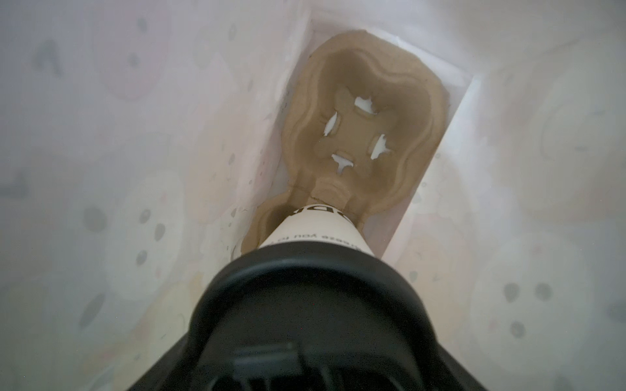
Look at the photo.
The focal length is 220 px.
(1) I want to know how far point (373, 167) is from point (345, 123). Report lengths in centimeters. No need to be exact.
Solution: I get 4 cm.
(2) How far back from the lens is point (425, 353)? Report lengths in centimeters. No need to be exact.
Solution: 7 cm or so.
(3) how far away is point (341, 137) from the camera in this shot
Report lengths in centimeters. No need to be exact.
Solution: 19 cm.
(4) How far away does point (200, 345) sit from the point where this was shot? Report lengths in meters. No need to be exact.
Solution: About 0.07 m.
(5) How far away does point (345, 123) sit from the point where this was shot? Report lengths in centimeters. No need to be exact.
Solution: Estimated at 19 cm.
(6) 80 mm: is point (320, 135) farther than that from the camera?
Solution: Yep.
